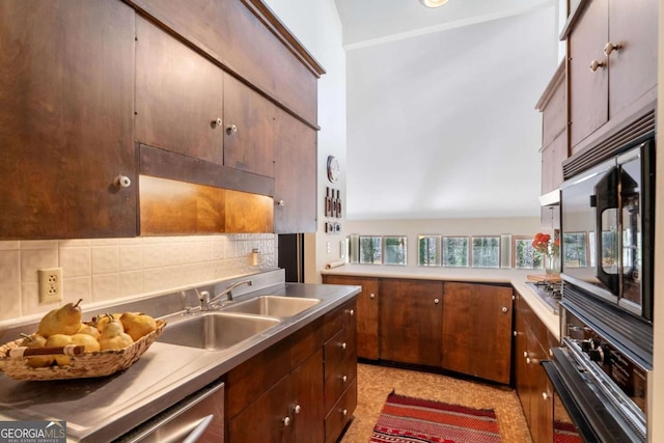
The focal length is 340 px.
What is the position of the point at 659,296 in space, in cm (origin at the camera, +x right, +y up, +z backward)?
(57, -13, -59)

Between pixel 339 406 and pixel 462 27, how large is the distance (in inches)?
129

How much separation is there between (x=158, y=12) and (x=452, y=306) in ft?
9.38

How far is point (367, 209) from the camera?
5496 mm

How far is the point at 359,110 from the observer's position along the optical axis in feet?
13.2

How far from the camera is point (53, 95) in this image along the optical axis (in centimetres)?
90

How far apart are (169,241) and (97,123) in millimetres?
819

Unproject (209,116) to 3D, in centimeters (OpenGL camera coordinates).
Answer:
(-53, 45, -147)

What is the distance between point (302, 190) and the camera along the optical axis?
232 cm

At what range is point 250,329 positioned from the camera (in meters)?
1.58

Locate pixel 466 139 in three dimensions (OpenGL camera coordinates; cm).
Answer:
(160, 98, -404)

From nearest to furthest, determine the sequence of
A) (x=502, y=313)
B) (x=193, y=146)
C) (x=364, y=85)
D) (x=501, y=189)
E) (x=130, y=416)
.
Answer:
1. (x=130, y=416)
2. (x=193, y=146)
3. (x=502, y=313)
4. (x=364, y=85)
5. (x=501, y=189)

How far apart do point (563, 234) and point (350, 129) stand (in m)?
3.25

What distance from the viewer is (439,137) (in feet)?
13.4

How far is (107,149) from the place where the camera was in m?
1.05

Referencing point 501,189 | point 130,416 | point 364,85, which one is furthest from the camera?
point 501,189

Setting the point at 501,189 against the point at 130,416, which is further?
the point at 501,189

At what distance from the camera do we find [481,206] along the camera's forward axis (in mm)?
4895

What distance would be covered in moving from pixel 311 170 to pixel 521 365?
204 centimetres

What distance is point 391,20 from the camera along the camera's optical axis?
10.0 feet

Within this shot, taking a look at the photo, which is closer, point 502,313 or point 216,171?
point 216,171

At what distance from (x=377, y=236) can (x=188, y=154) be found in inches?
185

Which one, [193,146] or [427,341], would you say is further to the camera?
[427,341]
